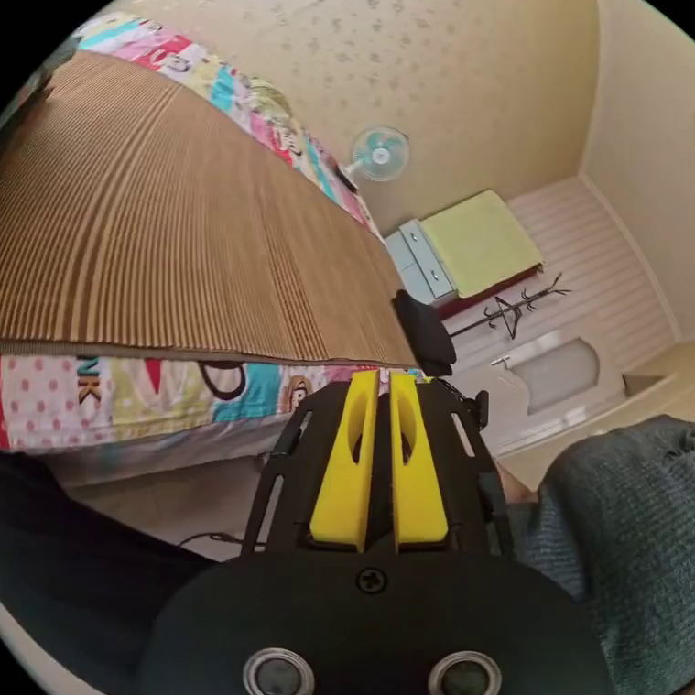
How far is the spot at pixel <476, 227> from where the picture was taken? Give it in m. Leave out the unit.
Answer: 2.32
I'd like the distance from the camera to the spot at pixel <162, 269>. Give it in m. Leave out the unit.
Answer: 0.30
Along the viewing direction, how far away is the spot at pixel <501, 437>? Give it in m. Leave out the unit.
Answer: 2.39
